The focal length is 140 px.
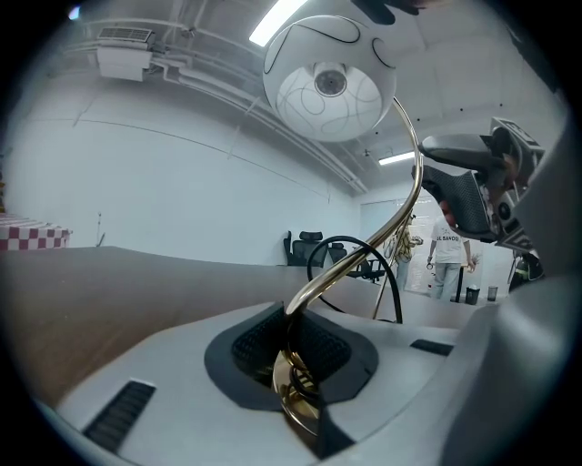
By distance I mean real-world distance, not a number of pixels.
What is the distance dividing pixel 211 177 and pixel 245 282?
5.511 feet

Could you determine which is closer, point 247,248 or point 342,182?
point 247,248

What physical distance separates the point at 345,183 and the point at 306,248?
2.79 m

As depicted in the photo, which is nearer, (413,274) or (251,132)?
(251,132)

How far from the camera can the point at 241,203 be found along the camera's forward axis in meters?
1.81

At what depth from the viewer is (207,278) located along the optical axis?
0.35m

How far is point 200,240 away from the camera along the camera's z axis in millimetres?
1475

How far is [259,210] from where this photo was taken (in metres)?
1.98

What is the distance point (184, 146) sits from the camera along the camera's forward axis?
1.29 metres

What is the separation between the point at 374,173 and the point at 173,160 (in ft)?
14.67

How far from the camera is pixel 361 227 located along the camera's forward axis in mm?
3598

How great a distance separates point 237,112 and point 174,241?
2.13 metres

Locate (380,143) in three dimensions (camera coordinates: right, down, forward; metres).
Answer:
(2.010, -1.991, 2.411)

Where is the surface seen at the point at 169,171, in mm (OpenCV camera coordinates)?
(-1399, -712, 1212)

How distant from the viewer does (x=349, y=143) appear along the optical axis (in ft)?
9.46

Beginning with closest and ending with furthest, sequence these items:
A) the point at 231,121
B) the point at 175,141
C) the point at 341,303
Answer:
the point at 341,303 < the point at 175,141 < the point at 231,121

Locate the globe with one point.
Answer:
(329, 83)

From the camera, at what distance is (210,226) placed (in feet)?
5.08
